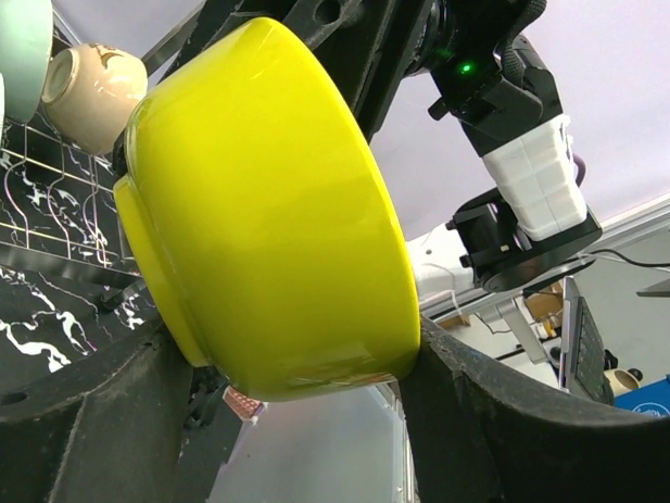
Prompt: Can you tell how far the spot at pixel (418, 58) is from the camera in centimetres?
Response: The depth is 23.4 cm.

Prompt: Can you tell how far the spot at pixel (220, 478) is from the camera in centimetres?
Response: The depth is 51.6 cm.

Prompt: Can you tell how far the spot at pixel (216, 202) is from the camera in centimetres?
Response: The depth is 9.5 cm.

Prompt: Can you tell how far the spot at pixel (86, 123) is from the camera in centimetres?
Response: The depth is 45.1 cm.

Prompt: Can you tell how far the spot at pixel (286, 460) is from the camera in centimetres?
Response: The depth is 62.8 cm.

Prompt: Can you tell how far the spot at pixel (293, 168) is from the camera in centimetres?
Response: The depth is 9.3 cm.

